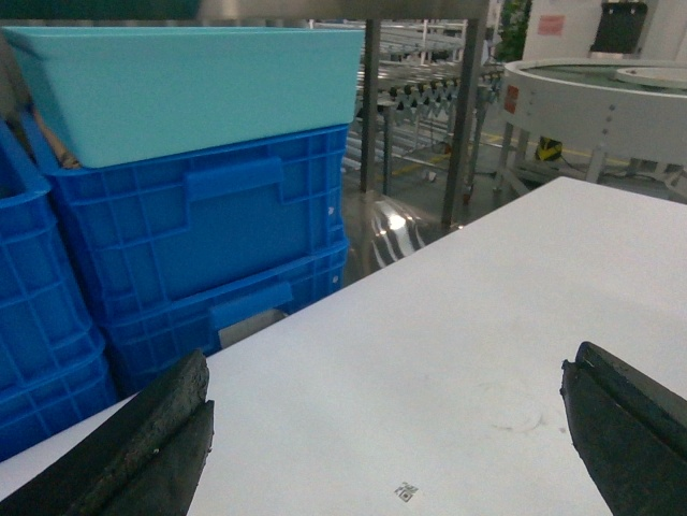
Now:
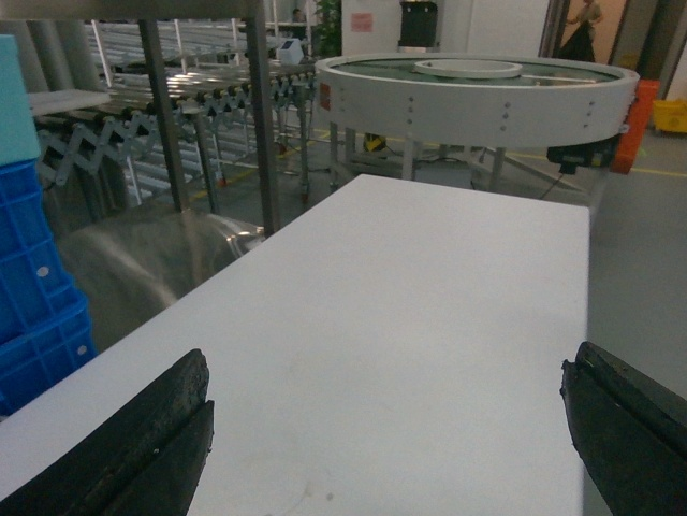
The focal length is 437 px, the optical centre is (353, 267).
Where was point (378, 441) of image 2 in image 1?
hidden
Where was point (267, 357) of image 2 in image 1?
[489, 314]
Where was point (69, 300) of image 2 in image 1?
[338, 237]
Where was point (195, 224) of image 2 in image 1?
[376, 204]
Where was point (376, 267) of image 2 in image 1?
[584, 260]
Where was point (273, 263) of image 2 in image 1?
[482, 241]
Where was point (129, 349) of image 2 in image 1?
[372, 286]
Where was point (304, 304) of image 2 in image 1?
[517, 279]
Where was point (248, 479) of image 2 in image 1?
[488, 399]
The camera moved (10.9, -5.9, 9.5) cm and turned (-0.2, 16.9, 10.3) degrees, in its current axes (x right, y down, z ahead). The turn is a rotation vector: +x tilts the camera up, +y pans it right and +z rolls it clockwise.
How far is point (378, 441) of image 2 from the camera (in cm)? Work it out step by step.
Same point in image 1: hidden, so can't triangulate
Estimated depth ≈ 38.5 cm
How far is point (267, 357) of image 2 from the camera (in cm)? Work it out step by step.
Same point in image 1: (489, 314)
Lens distortion: small
Without the rotation = (489, 314) rotated by (0.2, -16.9, -10.3) degrees = (362, 298)
Disparity in x = 362 - 267 = 95 px
Pixels from centre = 362 - 353 = 9 px
Depth = (focal length × move right - pixels from centre × move ahead) / disparity = (437 × 10.9 - 9 × 9.5) / 95 = (4763.3 - 85.5) / 95 = 4677.8 / 95 = 49.2 cm
